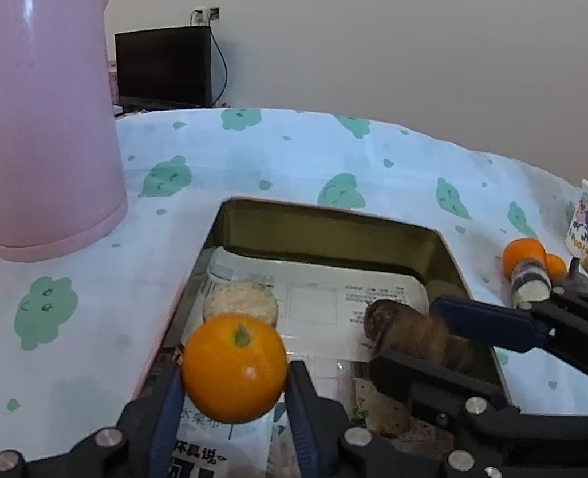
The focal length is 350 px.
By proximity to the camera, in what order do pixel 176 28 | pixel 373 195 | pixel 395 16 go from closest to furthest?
pixel 373 195
pixel 395 16
pixel 176 28

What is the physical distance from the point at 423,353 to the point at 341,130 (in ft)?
1.014

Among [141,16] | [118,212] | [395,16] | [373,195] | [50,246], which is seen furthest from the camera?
[141,16]

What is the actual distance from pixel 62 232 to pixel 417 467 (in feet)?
0.837

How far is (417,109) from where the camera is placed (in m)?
1.281

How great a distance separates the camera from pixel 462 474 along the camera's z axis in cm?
5.9

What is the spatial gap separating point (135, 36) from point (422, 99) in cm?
155.3

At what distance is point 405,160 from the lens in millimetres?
398

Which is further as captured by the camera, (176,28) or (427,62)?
(176,28)

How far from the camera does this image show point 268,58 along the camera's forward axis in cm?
149.7

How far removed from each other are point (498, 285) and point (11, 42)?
40.8cm

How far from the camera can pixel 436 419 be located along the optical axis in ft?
0.323

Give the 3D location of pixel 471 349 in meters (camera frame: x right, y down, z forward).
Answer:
(0.084, 0.047, 0.141)

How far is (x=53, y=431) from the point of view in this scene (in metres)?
0.112

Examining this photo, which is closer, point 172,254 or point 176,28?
point 172,254

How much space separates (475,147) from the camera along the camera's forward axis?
1217mm

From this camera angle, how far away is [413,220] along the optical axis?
1.115ft

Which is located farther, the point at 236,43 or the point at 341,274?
the point at 236,43

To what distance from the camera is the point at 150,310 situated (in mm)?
188

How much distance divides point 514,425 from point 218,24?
1.905 m

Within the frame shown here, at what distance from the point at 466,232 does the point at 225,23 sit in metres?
1.674

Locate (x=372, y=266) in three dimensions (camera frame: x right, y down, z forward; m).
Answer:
(0.057, 0.019, 0.250)

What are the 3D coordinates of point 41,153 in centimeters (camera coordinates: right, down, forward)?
(-16.5, -6.4, 18.6)
